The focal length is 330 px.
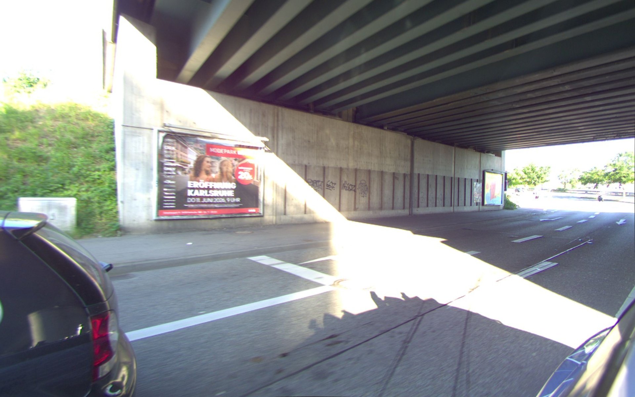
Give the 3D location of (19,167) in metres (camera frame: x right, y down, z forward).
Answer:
(-9.48, -0.84, 10.59)

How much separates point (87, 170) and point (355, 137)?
11.0 metres

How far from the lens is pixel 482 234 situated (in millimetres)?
12240

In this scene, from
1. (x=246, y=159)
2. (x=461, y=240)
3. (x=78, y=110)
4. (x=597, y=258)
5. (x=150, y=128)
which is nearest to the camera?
(x=597, y=258)

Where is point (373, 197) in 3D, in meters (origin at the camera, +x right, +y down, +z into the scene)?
(3.09, 0.12, 16.96)

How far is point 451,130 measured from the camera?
2036cm

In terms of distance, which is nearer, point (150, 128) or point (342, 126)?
point (150, 128)

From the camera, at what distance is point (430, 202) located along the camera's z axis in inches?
815

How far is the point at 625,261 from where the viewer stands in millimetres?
7483

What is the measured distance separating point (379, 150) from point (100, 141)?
12.7 metres

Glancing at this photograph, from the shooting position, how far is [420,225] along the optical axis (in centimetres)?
1402

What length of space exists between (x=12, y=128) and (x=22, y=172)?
3.27 meters

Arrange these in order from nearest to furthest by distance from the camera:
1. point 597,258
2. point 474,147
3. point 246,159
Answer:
point 597,258 < point 246,159 < point 474,147

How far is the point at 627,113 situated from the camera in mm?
15576

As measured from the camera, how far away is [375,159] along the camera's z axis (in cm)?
1700

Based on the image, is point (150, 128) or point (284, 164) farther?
point (284, 164)

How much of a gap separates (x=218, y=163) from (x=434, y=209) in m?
14.8

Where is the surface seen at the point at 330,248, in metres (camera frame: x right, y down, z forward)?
(0.49, 1.42, 9.02)

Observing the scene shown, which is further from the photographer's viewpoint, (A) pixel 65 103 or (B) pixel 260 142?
(A) pixel 65 103

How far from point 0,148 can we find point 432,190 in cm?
2074

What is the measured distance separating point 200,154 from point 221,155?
73cm

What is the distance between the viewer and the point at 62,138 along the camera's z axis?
11.8 m

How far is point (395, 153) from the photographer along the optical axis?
59.4 feet
